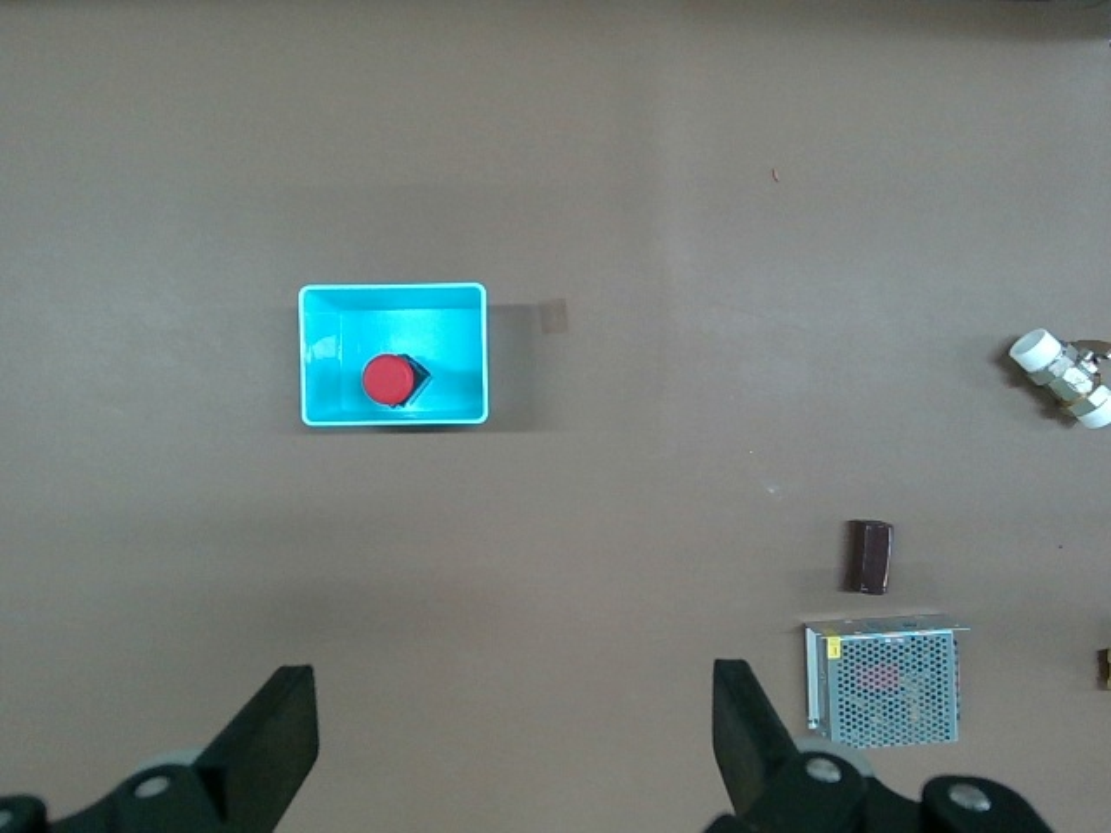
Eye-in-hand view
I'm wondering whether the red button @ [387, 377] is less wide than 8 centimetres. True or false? true
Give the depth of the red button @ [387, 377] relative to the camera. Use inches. Looks like 20.0 inches.
